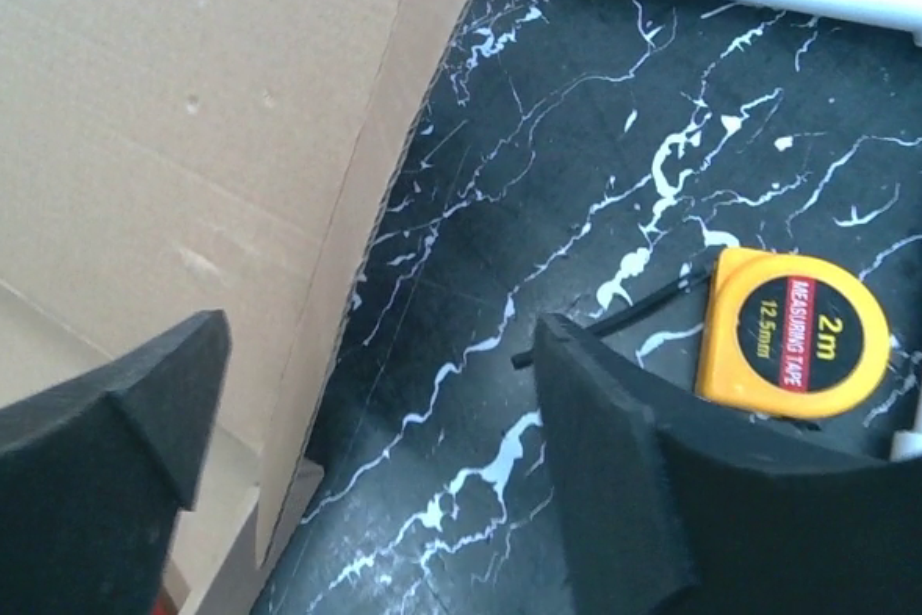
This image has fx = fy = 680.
From the camera's view, is it false that the yellow tape measure is to the left of the gripper?
Yes.
If the robot kept only the left half of the image, would the part of the cardboard at (99, 68) still be visible?
Yes.
Measuring sideways from the yellow tape measure, which edge of the frame, left or right, could a ruler reach only in the longest distance?
Left.
